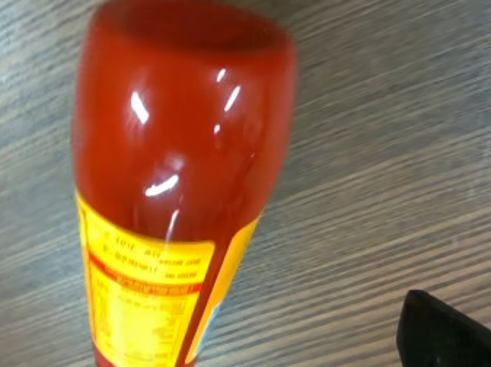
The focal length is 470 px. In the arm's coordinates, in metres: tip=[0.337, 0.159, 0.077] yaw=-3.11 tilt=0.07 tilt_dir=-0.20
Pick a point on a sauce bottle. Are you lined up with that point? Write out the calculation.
Sauce bottle: at (188, 64)
Spot straight below the gripper: (199, 236)
Gap right in the image ~ -0.003 m
Gap up in the image ~ 0.043 m
Image right, in the arm's axes = (cos(yaw), sin(yaw)) = (cos(-3.11), sin(-3.11)) = (-1.000, -0.032)
Image up, in the arm's axes = (-sin(yaw), cos(yaw)) = (0.032, -1.000)
Move = gap right * image right + gap up * image up = -0.003 * (-1.000, -0.032) + 0.043 * (0.032, -1.000) = (0.004, -0.043) m
Target = tip + move = (0.337, 0.159) + (0.004, -0.043) = (0.341, 0.116) m
Distance to move = sqrt(0.004**2 + (-0.043)**2) = 0.043 m
Lined up (within 0.02 m)? 0.043 >= 0.02, so no
